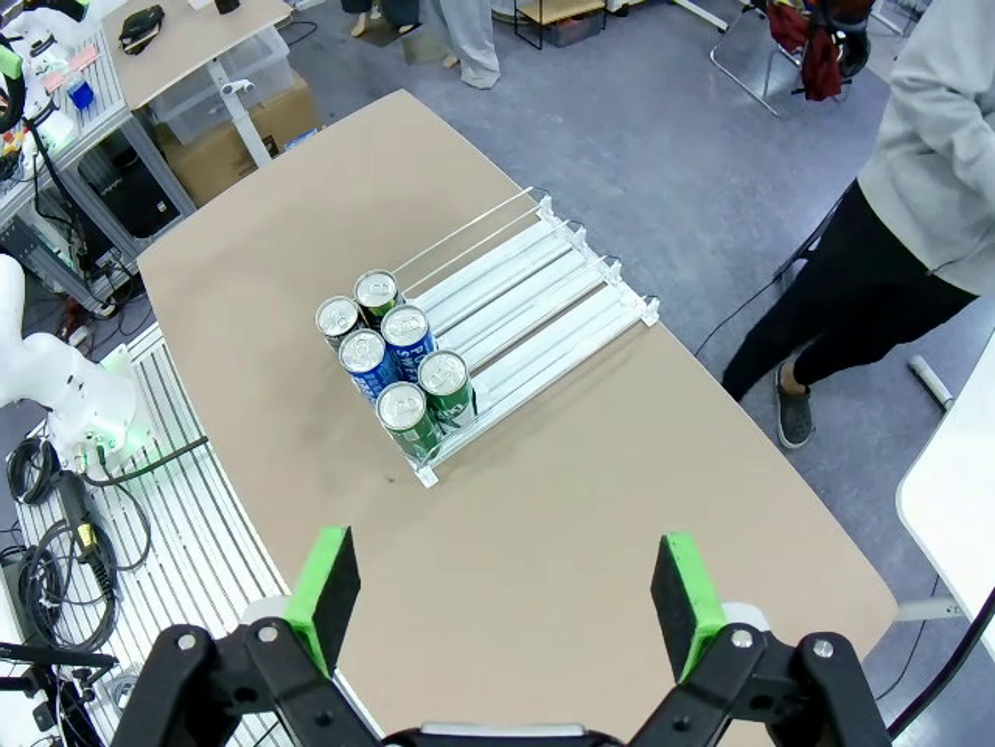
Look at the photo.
deeper of the rack seen at (526, 310) and the blue-and-white can seen at (406, 330): rack
true width of the green can seen at (401, 408) (meters): 0.044
camera-to-green can seen at (401, 408) distance (meters): 0.560
